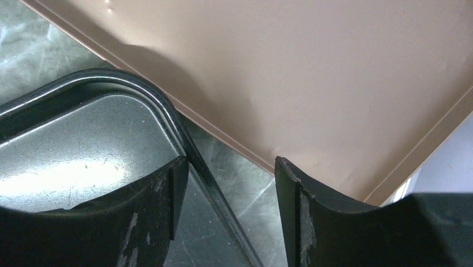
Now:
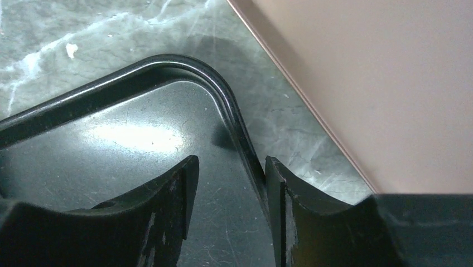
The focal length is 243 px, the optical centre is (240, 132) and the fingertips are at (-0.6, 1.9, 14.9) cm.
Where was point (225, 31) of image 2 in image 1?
[80, 59]
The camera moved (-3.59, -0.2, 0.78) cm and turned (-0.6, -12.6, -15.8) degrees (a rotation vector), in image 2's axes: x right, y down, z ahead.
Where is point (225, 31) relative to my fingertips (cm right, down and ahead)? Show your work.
In image 1: (80, 59)
Lens distortion: small
Corrected for the turn = (80, 59) rotated by (0.6, 12.6, 15.8) degrees = (170, 33)
Shift in x = 170 - 225 = -55 px
Pixels from centre = 170 - 240 = -70 px
Depth = (focal length · move right - pixels from centre · move ahead) / shift = (243 · (-3.59) - (-70) · 0.78) / (-55) = (-872.37 - (-54.6)) / (-55) = -817.77 / (-55) = 14.9 cm
Right of the camera = (x - centre x) · depth / focal length = (225 - 240) · 14.9 / 243 = -0.9 cm
Down from the camera = (y - centre y) · depth / focal length = (31 - 132) · 14.9 / 243 = -6.2 cm
Offset = (right, down, depth) - fingertips = (-0.9, -6.2, 14.9) - (-0.6, 1.9, 14.9) = (-0.3, -8.1, 0.0) cm
If I closed now, would that point be between the fingertips? no
